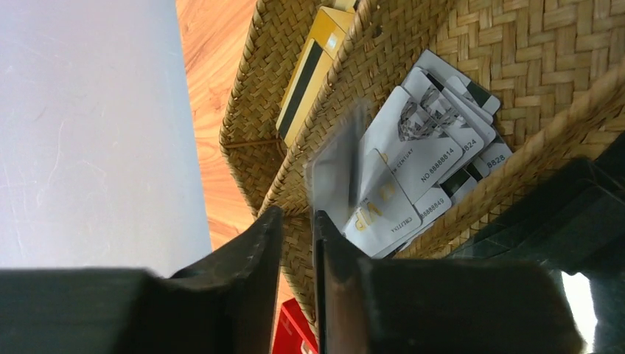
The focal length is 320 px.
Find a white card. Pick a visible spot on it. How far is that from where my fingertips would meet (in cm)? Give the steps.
Where the fingertips would meet: at (296, 213), depth ≈ 14.9 cm
White card: at (419, 150), depth ≈ 17.3 cm
Ahead = object depth - fingertip depth = 17.3 - 14.9 = 2.4 cm
Right of the fingertips ≈ 6.6 cm
Down from the fingertips ≈ -3.1 cm
Distance = sqrt(ahead^2 + right^2 + down^2) = sqrt(2.4^2 + 6.6^2 + (-3.1)^2) = 7.7 cm
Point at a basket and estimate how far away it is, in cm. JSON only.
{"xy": [539, 48], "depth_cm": 13.4}
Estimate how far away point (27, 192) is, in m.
0.428
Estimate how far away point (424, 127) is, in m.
0.169
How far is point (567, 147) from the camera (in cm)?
12.0
